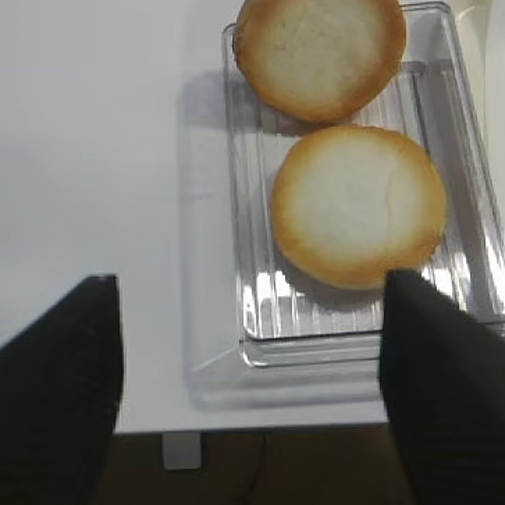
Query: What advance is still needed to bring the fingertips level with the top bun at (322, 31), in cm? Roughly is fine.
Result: 29
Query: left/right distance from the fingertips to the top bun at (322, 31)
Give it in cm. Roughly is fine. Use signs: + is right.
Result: 5
